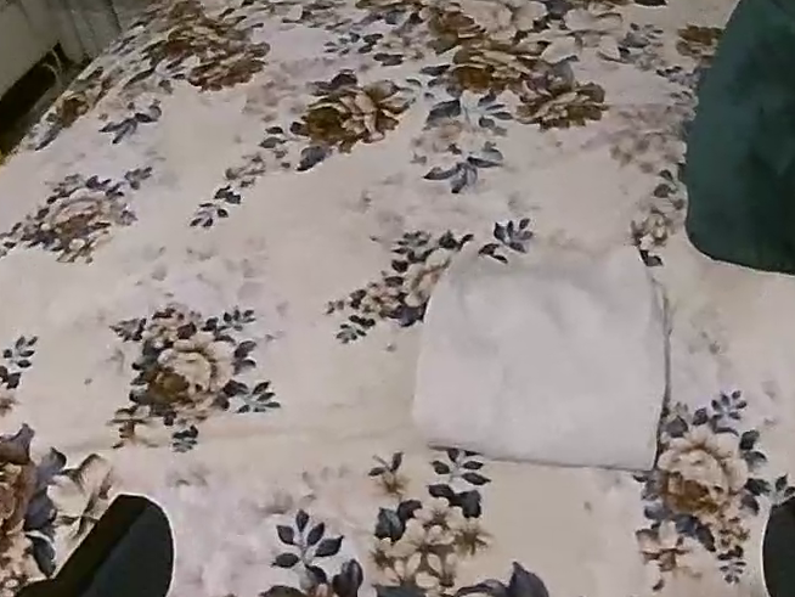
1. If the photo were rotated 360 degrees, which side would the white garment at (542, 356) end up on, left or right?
Right.
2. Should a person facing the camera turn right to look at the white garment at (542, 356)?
No.
